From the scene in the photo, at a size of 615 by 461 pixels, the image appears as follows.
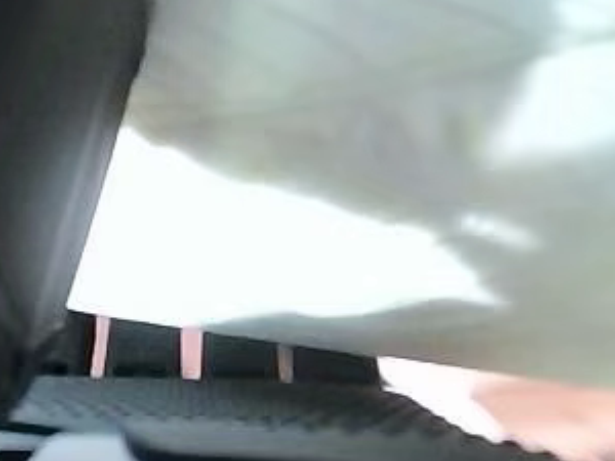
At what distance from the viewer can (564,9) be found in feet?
0.30

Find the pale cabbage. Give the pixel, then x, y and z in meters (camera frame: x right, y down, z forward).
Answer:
(497,144), at (0.025, -0.012, 0.092)

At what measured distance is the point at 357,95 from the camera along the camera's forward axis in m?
0.09

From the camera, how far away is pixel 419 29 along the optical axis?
0.300 feet

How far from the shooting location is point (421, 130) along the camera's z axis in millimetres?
91

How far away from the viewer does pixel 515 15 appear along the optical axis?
0.09 metres

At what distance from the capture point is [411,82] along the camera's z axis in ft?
0.30

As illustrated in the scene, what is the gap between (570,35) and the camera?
92 millimetres

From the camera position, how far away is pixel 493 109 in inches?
3.62
